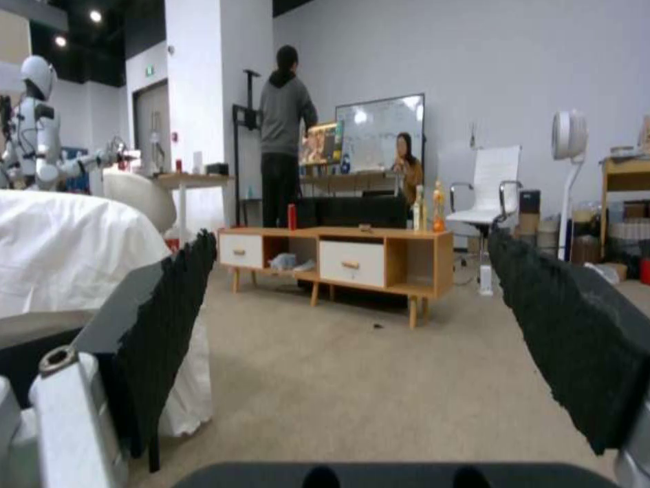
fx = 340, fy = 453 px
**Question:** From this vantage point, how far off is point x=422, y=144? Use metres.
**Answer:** 4.44 m.

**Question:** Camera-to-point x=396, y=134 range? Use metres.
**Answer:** 4.61 m.

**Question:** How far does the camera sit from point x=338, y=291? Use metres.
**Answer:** 2.38 m.

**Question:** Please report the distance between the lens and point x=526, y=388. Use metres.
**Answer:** 1.19 m.

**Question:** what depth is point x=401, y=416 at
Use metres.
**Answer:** 1.06 m.

